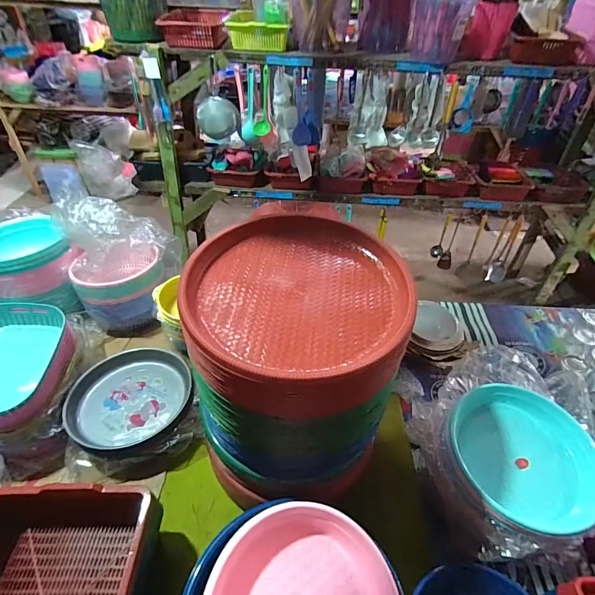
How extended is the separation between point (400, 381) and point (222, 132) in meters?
1.168

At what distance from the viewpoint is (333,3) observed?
51.97 inches

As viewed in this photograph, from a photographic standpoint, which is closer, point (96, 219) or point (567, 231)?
point (96, 219)

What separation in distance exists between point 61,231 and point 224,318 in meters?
0.779

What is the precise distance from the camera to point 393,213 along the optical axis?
256.8cm

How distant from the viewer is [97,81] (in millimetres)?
2318

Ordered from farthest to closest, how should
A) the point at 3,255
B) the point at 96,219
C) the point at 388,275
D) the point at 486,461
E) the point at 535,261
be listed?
the point at 535,261 > the point at 3,255 > the point at 96,219 > the point at 486,461 > the point at 388,275

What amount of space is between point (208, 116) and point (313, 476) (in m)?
1.342

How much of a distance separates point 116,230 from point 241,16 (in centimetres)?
110.7

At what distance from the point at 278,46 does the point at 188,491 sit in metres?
1.453

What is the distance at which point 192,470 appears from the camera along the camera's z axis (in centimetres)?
87.9

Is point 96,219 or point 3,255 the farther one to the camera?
point 3,255

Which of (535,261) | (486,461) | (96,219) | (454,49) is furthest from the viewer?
(535,261)

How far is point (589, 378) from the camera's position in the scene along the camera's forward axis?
1.026 metres

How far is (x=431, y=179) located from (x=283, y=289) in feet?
4.322

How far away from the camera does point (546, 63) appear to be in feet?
4.337

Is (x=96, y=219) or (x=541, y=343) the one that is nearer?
(x=96, y=219)

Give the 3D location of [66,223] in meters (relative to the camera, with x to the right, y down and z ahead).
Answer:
(-0.647, -0.208, 1.041)

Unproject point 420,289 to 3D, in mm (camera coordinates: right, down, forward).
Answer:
(784, -49, 2369)

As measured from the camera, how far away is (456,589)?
2.369 feet

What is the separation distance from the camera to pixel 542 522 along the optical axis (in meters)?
0.667

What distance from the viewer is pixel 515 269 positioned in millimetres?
2238

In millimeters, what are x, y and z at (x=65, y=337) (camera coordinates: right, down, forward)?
(-594, 102, 950)
